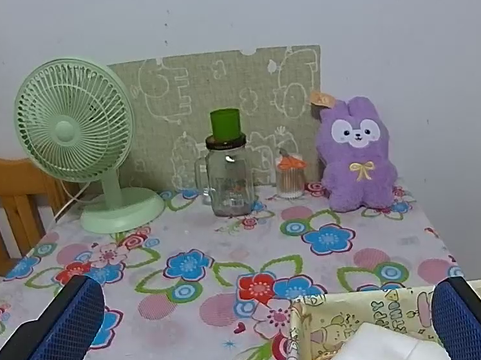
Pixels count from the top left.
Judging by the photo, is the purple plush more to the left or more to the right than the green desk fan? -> Right
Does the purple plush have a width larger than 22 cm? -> Nope
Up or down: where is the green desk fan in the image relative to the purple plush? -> Up
